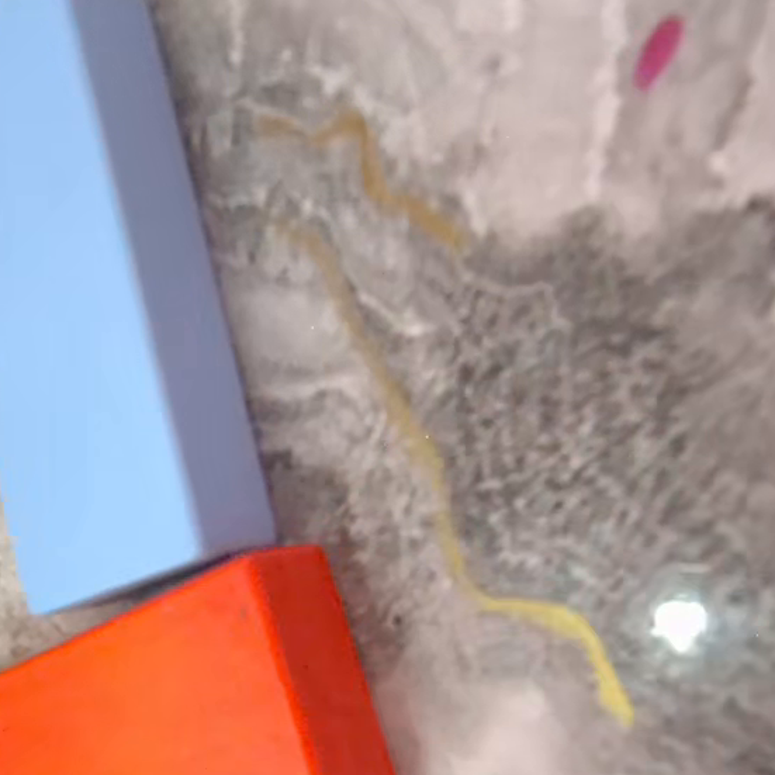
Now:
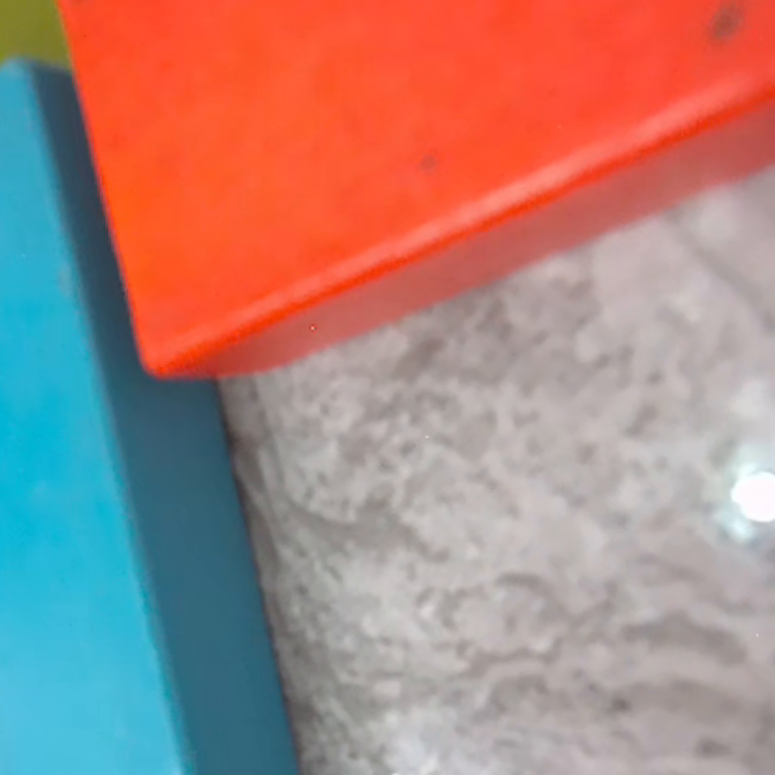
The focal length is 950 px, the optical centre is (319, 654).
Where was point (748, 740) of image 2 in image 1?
out of view
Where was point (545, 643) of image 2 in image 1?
out of view
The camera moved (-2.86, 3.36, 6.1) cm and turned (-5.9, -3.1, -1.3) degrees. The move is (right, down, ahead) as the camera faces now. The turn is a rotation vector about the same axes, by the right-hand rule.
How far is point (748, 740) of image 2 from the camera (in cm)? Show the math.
In image 1: out of view, so can't triangulate
Depth by eye ≈ 6.6 cm
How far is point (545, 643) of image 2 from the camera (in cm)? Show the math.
In image 1: out of view, so can't triangulate
Depth by eye ≈ 7.4 cm
